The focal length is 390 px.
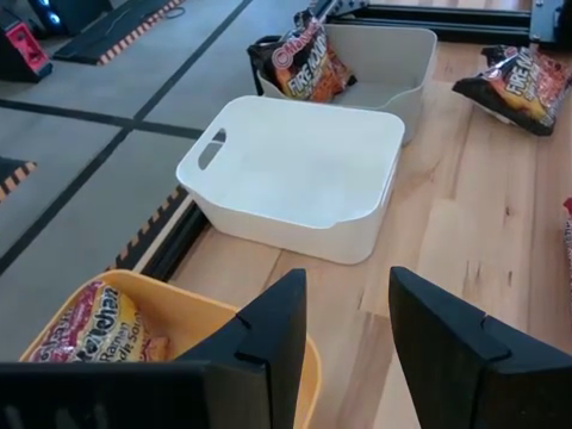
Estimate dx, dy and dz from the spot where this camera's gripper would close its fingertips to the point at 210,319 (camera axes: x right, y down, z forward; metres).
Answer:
(-0.076, 0.062, 0.196)

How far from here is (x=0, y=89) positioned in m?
2.56

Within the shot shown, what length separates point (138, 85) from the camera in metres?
2.32

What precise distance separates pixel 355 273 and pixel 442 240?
9.4 centimetres

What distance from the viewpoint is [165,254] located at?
1.290 ft

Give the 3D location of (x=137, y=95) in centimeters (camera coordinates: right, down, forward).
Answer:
(-83.7, -67.1, 223.9)

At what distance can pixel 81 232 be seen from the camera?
1.64 meters

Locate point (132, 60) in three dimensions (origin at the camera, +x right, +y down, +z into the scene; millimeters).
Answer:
(-980, -991, 2539)

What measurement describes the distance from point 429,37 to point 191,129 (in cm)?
163.8

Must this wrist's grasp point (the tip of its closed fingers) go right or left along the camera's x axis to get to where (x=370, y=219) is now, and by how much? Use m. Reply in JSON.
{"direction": "right", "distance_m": 0.055}

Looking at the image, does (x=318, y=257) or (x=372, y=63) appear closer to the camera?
(x=318, y=257)

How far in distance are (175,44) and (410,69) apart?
2.44m

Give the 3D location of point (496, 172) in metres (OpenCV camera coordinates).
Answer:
(0.235, -0.047, 0.416)

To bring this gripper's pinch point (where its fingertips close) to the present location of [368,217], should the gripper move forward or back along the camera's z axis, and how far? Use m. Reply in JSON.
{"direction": "forward", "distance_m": 0.210}

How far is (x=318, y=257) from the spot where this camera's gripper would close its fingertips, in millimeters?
279

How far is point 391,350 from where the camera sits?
1.032 ft

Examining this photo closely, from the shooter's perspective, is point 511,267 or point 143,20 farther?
point 143,20

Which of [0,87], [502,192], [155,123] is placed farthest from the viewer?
[0,87]

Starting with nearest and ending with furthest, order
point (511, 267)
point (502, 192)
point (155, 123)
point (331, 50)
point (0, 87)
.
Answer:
point (511, 267) < point (502, 192) < point (331, 50) < point (155, 123) < point (0, 87)

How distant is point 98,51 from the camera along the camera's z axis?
2.60 metres

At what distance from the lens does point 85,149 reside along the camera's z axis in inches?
78.80

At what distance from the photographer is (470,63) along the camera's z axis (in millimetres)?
550

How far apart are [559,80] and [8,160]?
236.7cm

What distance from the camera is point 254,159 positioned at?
0.48 metres

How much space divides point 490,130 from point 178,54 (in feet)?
7.93

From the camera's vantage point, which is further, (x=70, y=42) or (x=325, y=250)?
(x=70, y=42)

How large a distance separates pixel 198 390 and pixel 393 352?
31.1 centimetres
